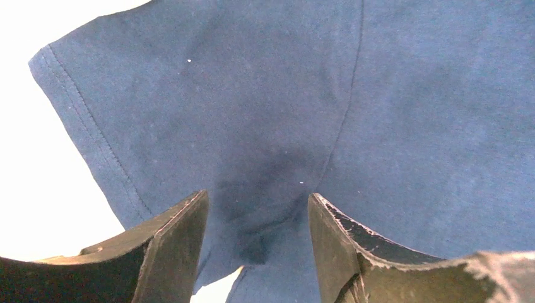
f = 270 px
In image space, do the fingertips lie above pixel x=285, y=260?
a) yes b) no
a
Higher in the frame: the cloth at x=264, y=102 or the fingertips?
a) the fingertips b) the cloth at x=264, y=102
b
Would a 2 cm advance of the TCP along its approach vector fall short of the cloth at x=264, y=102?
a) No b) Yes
b
